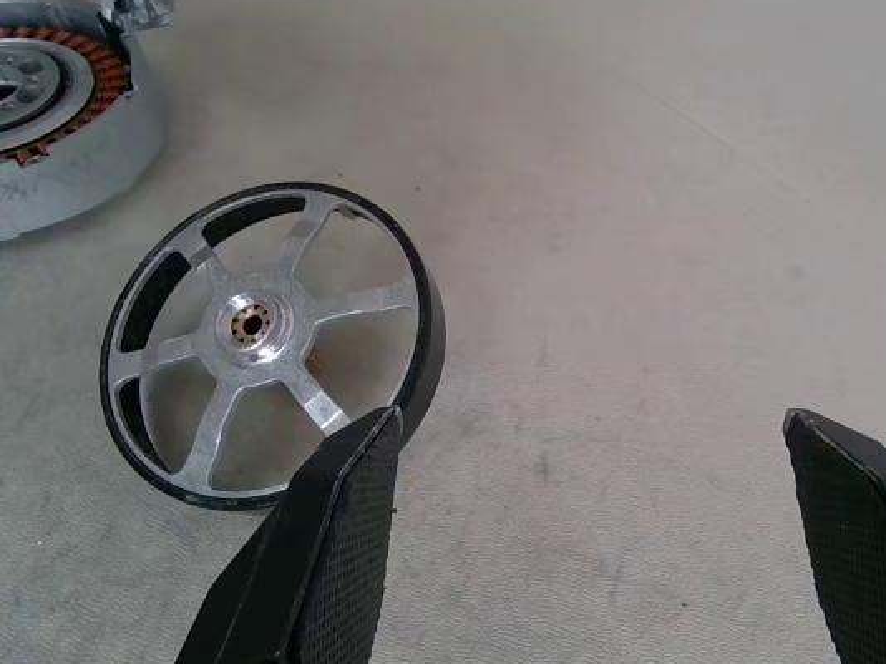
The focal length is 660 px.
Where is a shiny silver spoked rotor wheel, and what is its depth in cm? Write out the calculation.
Position in the image: (253, 339)
Opposite edges: (106, 418), (424, 267)
Size in the image = sqrt((424 - 106)^2 + (418 - 267)^2) = 352 px
True size ≈ 7.8 cm
Distance = focal length * true size / size in the image = 660 * 7.8 / 352 = 14.6 cm
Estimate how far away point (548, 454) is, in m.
0.17
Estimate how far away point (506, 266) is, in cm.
19.8
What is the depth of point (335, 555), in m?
0.07
